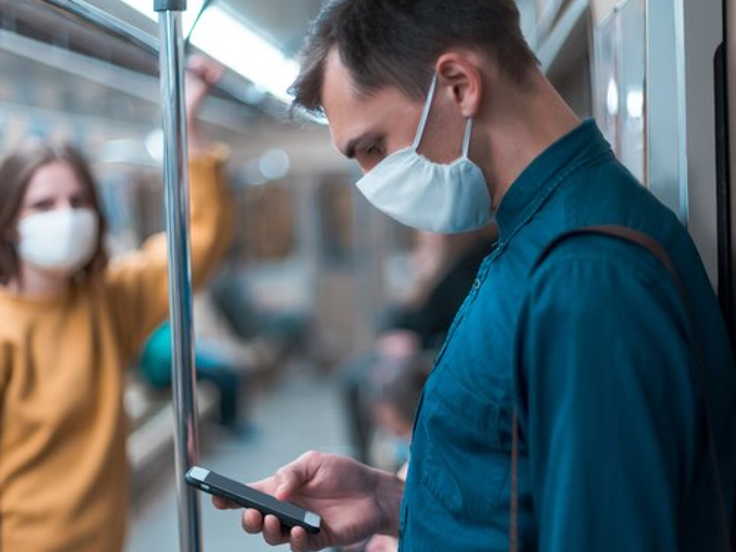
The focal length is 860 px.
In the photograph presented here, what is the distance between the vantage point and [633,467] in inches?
30.4

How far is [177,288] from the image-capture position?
1.16 meters

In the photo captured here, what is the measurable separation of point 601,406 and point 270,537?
0.57m

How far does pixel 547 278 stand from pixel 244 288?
7750 mm

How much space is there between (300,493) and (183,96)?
595mm

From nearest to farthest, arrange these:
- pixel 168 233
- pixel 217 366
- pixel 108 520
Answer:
pixel 168 233, pixel 108 520, pixel 217 366

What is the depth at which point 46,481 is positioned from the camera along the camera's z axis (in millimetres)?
1909

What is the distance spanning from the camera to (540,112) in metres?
0.98

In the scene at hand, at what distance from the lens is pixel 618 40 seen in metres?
1.58

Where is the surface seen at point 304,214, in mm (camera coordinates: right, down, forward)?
(-680, -656, 9207)

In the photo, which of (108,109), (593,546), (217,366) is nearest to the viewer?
(593,546)

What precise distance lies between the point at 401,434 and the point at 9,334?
1.57 meters

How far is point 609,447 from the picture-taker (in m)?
0.77

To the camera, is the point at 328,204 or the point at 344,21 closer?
the point at 344,21

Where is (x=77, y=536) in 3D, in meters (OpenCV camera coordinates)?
(-0.65, 0.58, 1.92)

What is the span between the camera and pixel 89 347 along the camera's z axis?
79.6 inches

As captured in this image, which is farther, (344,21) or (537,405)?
(344,21)

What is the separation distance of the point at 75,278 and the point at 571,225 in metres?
1.57

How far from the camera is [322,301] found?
9.11 meters

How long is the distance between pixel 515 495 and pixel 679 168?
2.08 ft

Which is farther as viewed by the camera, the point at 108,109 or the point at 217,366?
the point at 217,366

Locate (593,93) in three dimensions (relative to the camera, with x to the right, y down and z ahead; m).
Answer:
(0.52, -0.42, 1.95)

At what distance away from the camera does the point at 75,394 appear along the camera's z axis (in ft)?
6.39
